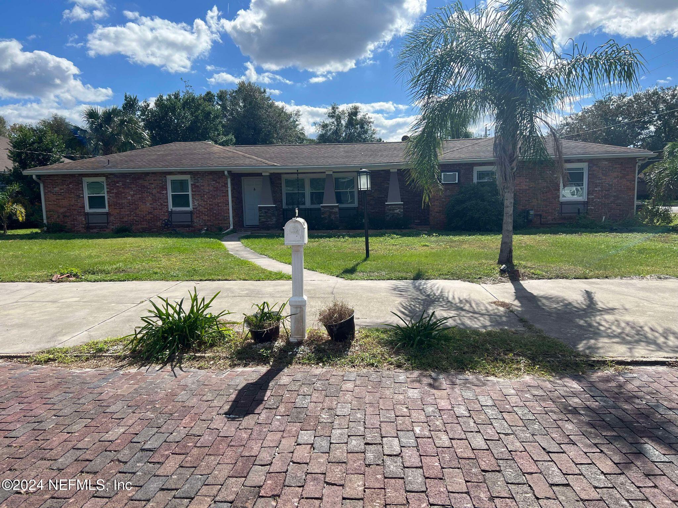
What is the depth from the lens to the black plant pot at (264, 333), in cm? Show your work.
Edge pixels: (251, 336), (279, 331)
Actual size parallel to the image plane ≈ 34.2 cm
Size in pixels = √((279 - 251)² + (336 - 331)²) = 28 px
Focal length ≈ 450 px
Depth = focal length · actual size / size in pixels = 450 · 34.2 / 28 = 549.6 cm
